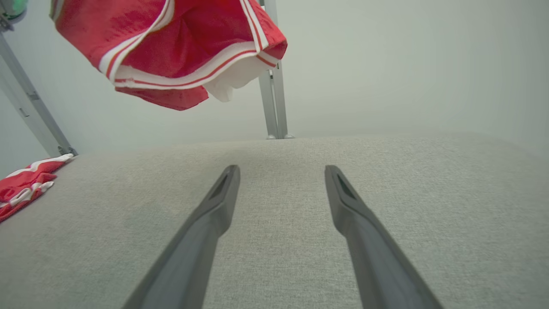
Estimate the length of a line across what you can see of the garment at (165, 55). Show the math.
Actual size ≈ 17.3 cm
Edges: (84, 55), (283, 55)
Apparent size = 283 - 84 = 199 px
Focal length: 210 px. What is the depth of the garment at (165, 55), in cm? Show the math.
Distance from the camera = focal length * actual size / apparent size = 210 * 17.3 / 199 = 18.3 cm
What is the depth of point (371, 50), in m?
0.591
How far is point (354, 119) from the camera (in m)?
0.701
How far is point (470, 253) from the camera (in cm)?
19.9
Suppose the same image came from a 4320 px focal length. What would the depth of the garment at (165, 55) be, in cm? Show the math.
Distance from the camera = focal length * actual size / apparent size = 4320 * 17.3 / 199 = 375.6 cm
